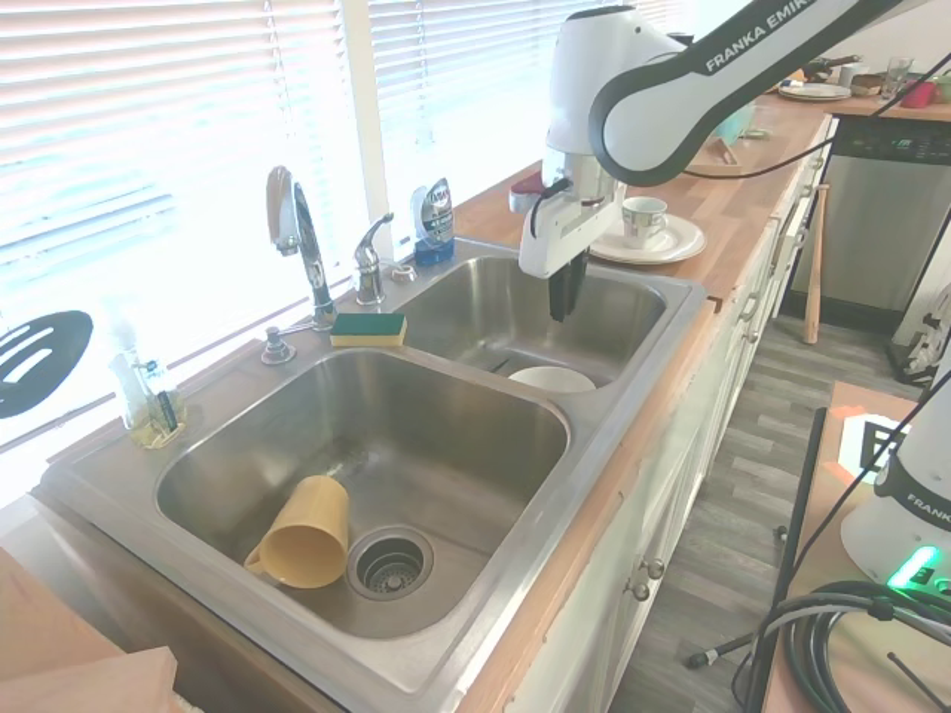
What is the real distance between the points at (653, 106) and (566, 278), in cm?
26.2
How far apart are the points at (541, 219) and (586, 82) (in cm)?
13.7
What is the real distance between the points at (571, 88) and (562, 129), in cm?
4.3
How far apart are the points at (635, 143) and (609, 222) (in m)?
0.253
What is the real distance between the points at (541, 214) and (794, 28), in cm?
26.5
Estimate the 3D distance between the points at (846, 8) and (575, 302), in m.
0.419
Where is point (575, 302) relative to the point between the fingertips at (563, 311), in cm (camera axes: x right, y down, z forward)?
1.5, -1.2, -0.3
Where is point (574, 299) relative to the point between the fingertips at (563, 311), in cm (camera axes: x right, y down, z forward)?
1.3, -1.5, -0.4
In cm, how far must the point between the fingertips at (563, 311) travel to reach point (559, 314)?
2.3
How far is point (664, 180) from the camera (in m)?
0.526
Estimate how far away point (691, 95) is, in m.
0.472
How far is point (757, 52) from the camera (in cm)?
44.6
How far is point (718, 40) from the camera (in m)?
0.452
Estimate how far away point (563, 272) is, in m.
0.707
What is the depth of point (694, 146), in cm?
49.3
